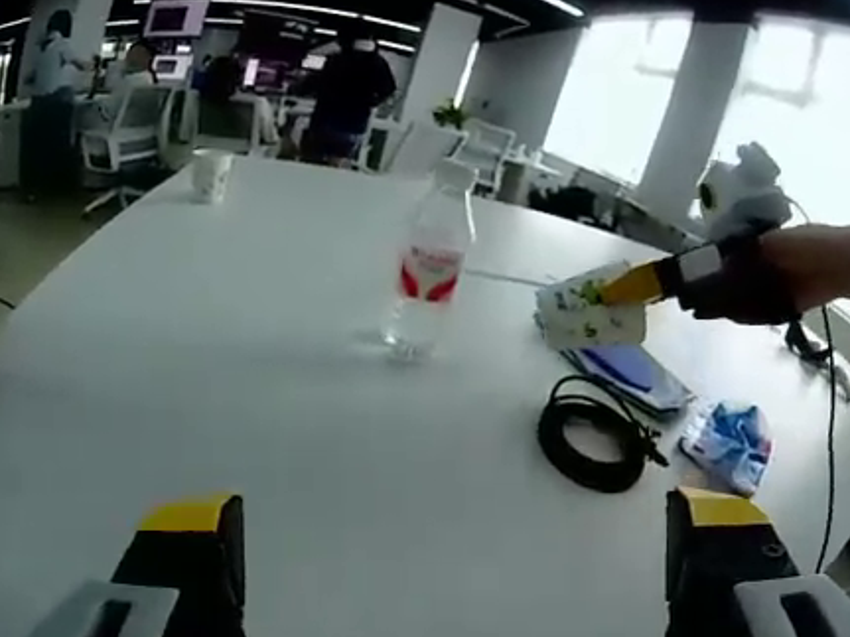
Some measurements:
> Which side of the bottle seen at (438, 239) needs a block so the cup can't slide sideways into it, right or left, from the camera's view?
Left.
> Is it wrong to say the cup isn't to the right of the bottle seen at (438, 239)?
No.
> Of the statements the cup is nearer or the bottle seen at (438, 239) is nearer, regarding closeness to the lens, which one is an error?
The cup is nearer.
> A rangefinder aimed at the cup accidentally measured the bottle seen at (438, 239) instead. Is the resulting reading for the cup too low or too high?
Too low.
